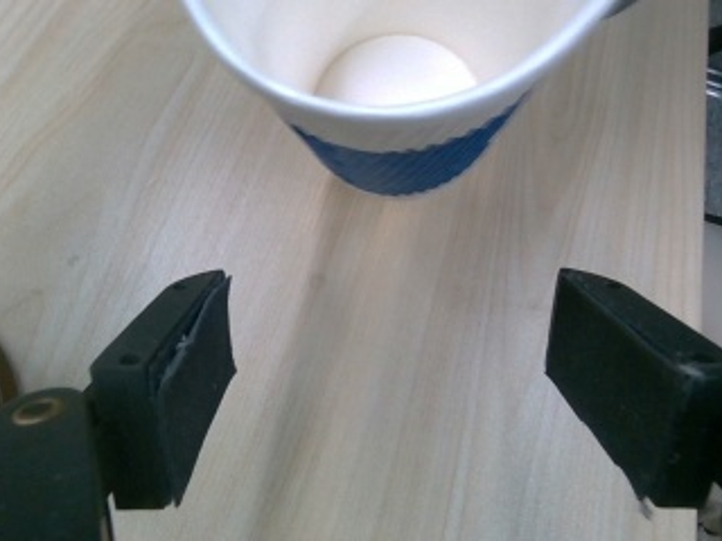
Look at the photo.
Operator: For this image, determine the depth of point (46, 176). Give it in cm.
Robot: Maybe 17.3 centimetres.
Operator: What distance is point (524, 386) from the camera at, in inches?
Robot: Maybe 7.0 inches.
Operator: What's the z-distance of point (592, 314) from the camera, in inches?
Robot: The depth is 3.0 inches.
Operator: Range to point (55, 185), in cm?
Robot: Around 17.3 centimetres.
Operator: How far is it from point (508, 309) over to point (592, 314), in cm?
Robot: I'd say 11.4 centimetres.
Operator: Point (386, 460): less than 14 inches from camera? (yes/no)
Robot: Yes
